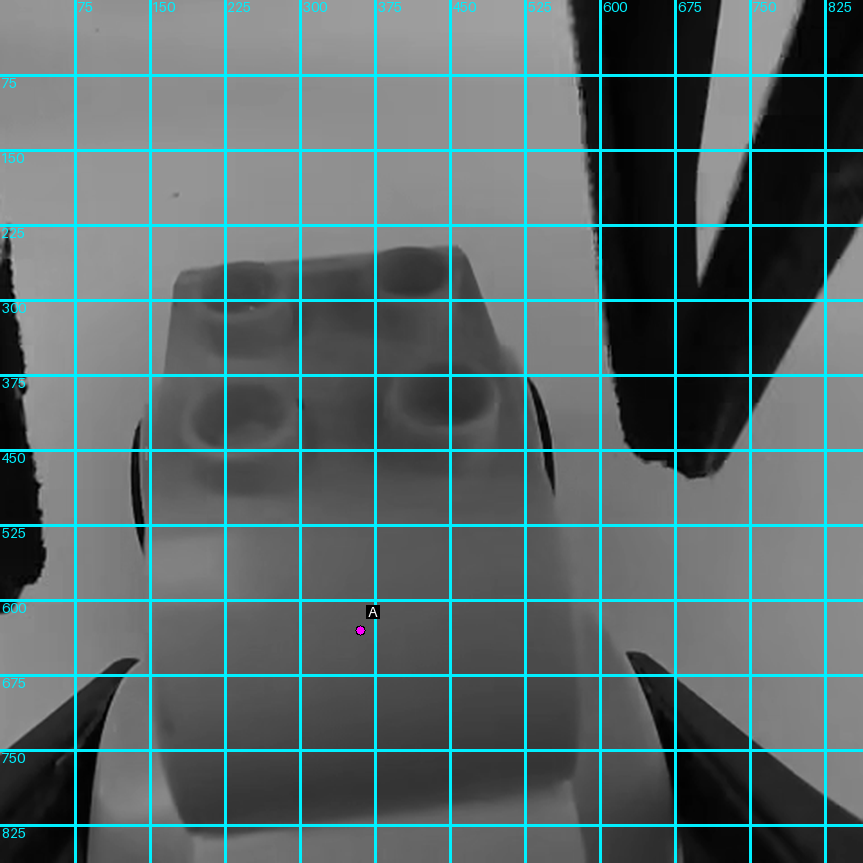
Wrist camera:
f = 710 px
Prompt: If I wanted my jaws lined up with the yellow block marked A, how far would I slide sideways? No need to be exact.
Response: left: 2 mm

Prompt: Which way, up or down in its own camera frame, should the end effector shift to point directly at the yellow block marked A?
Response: up

